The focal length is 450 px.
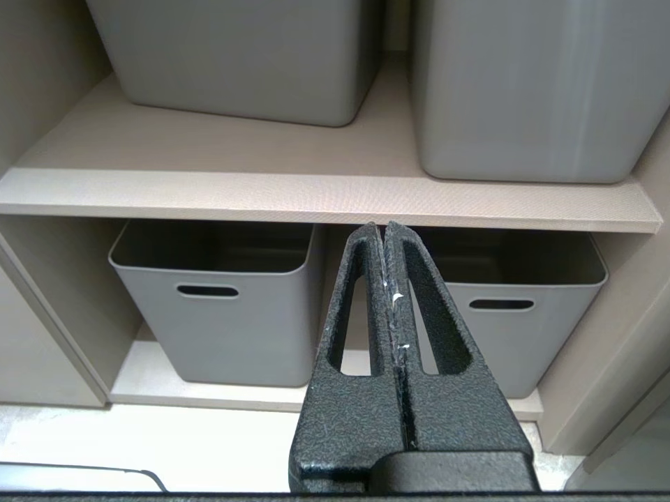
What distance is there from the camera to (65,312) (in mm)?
624

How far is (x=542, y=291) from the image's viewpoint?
1.803 ft

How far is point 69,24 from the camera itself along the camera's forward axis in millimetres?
622

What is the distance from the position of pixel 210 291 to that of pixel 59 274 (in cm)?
20.4

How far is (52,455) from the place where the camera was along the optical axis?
723mm

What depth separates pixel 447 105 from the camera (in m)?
0.432

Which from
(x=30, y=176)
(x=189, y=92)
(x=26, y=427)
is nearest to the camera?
(x=30, y=176)

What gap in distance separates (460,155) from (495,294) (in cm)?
18.8

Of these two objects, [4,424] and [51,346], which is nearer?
[51,346]

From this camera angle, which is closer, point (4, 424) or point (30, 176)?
point (30, 176)

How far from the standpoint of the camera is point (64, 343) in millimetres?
636

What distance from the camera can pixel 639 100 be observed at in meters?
0.411

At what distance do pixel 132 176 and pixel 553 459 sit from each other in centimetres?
75.1

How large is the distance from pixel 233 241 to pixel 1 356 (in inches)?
16.00

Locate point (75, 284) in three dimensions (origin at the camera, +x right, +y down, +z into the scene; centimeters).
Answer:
(-36.8, 4.7, 64.2)

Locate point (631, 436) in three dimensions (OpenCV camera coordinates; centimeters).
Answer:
(39.3, 24.6, 58.1)

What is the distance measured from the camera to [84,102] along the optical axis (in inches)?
25.06

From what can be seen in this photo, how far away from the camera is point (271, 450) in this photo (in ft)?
2.379

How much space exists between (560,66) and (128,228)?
540mm

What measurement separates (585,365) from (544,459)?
21.1 cm

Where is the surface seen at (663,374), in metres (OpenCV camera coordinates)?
(0.402, 0.151, 0.535)

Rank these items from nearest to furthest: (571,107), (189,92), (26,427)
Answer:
(571,107) → (189,92) → (26,427)

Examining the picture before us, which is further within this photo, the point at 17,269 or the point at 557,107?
the point at 17,269
